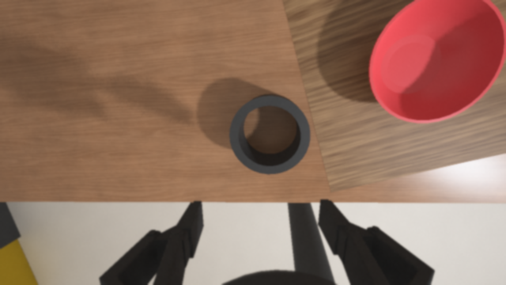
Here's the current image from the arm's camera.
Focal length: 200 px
Query: Follow the gripper's pointing line: does it get within 0.009 meters of the roll of tape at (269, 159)?
a) Yes
b) No
Result: b
Query: if the hand moves 0.08 meters straight ahead, does it still fall short of the roll of tape
a) Yes
b) No
Result: a
Query: How far should the hand move laterally to line up with the bowl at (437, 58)?
a) 0.217 meters to the right
b) 0.217 meters to the left
Result: a
